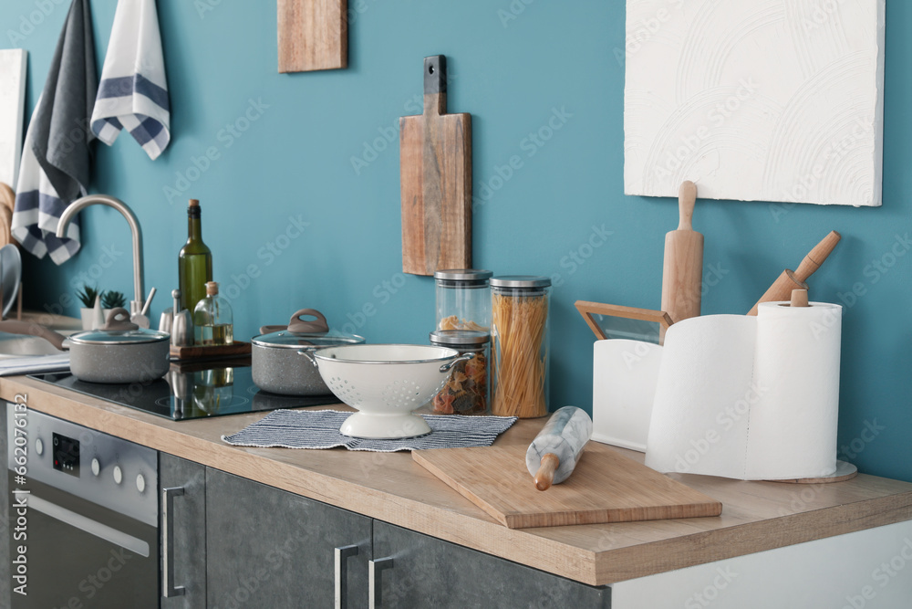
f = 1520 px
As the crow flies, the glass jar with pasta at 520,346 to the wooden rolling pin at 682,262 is 1.3 ft.
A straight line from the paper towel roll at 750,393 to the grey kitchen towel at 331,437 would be 2.4 ft long.
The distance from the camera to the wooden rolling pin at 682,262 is 8.8 ft.
